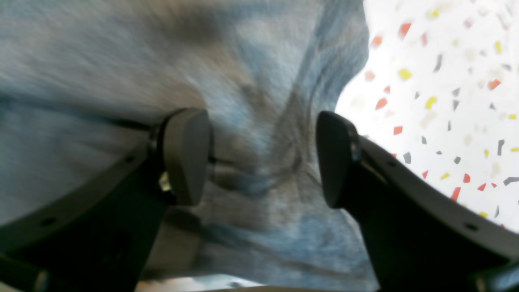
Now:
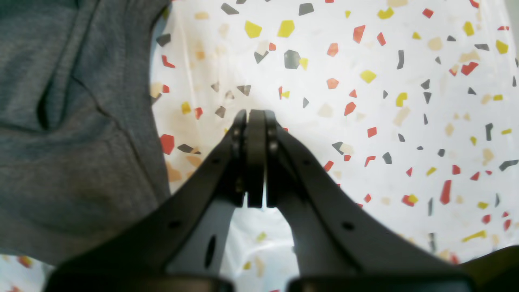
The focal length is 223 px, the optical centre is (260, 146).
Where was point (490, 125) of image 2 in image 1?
[502, 141]
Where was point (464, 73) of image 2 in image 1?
[489, 88]
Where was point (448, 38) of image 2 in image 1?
[481, 52]
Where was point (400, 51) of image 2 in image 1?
[439, 55]
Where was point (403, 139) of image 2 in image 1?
[425, 142]
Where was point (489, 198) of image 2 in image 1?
[490, 208]
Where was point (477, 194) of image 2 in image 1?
[481, 203]
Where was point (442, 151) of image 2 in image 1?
[458, 158]
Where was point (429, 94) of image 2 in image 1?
[457, 102]
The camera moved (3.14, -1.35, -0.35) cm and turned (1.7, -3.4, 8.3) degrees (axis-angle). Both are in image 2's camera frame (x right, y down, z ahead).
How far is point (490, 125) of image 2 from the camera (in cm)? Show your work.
Same point in image 1: (502, 141)
Lens distortion: too large to triangulate
Depth ≈ 18.9 cm
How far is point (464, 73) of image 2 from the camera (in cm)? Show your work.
Same point in image 1: (489, 88)
Lens distortion: too large to triangulate
Depth ≈ 18.3 cm
